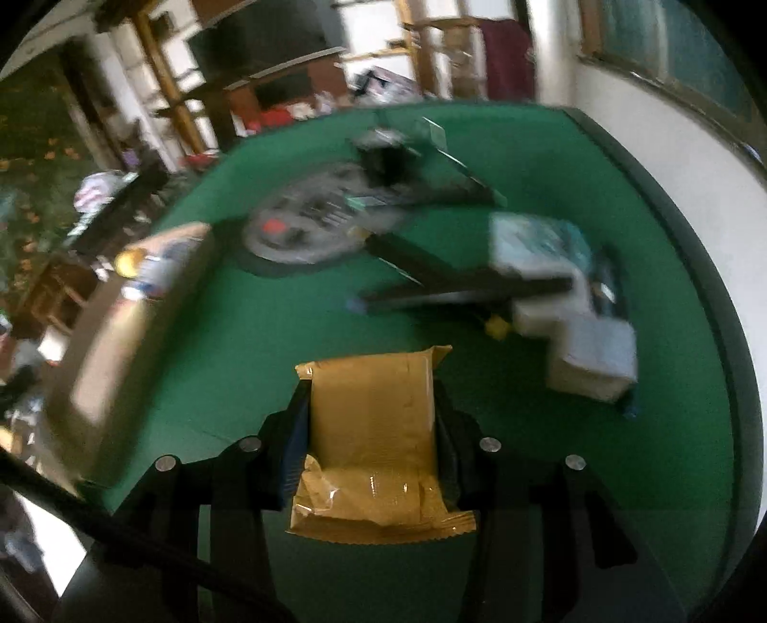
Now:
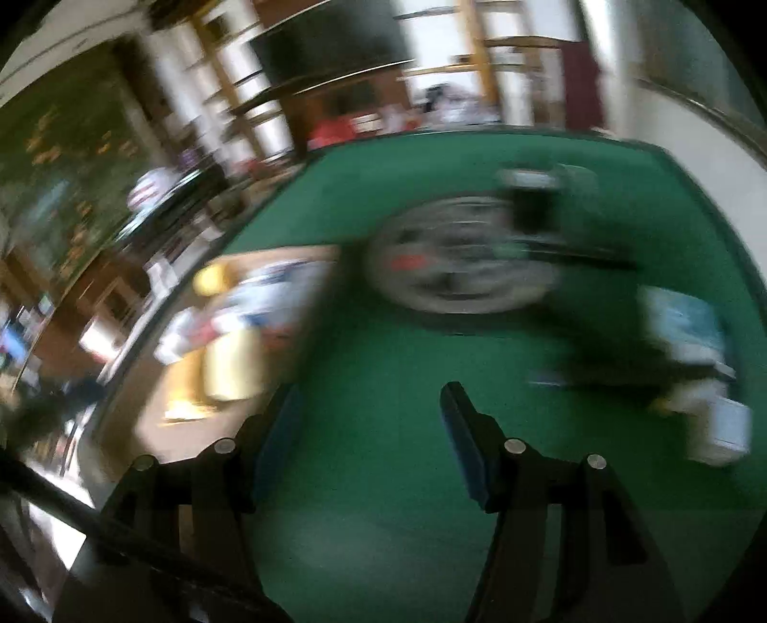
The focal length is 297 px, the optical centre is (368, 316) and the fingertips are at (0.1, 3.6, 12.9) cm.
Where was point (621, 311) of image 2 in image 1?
[470, 241]
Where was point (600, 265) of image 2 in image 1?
[455, 206]
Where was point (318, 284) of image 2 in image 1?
[191, 254]
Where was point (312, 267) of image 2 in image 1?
[193, 238]
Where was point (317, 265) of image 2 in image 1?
[197, 236]
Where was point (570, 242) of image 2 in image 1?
[415, 189]
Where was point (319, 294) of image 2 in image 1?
[190, 261]
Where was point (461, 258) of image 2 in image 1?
[317, 216]
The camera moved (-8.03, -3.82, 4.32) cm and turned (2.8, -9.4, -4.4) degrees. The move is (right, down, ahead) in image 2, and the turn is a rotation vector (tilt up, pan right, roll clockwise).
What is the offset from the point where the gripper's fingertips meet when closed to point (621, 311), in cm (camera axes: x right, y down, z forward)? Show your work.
In image 1: (470, 241)
Lens distortion: too large to triangulate
Depth ≈ 16.6 cm
Right of the camera ≈ 19.6 cm
Down from the camera ≈ -0.4 cm
Offset = (right, down, depth) − fingertips = (19.6, -0.4, 16.6) − (0.1, 3.6, 12.9) = (19.5, -4.0, 3.7) cm
Would closing now pinch that exact spot? no
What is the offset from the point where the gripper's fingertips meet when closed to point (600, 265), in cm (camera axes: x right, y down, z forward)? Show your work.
In image 1: (455, 206)
Lens distortion: too large to triangulate
Depth ≈ 19.9 cm
Right of the camera ≈ 20.5 cm
Down from the camera ≈ -4.5 cm
Offset = (right, down, depth) − fingertips = (20.5, -4.5, 19.9) − (0.1, 3.6, 12.9) = (20.4, -8.1, 7.0) cm
Would closing now pinch that exact spot? no
